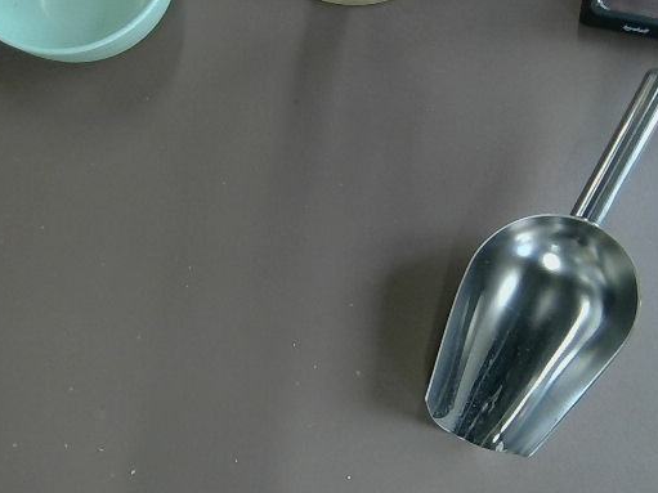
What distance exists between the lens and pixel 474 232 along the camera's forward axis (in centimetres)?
38.0

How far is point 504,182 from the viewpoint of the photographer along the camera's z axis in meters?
0.383

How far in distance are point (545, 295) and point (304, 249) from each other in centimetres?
14.8

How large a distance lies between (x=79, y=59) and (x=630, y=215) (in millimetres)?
354

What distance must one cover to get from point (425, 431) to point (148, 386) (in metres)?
0.175

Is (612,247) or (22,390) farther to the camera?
(22,390)

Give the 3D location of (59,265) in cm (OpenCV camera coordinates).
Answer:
(-17.3, 1.2, 37.8)

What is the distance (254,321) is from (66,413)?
13.1 cm

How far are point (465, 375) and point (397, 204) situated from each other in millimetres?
113

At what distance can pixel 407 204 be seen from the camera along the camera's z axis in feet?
1.251

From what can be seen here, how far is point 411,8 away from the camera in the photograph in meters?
0.393

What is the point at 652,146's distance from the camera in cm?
38.5

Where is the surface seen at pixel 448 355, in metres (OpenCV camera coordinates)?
(0.070, 0.064, 0.351)

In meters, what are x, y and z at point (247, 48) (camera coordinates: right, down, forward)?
(-0.054, -0.131, 0.391)

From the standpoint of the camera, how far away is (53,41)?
1.213ft

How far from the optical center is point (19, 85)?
389mm

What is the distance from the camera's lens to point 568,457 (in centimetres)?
36.8

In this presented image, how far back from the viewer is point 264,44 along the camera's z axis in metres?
0.391

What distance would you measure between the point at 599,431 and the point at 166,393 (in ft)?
0.879

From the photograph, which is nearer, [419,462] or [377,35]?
[419,462]

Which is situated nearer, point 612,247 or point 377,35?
point 612,247
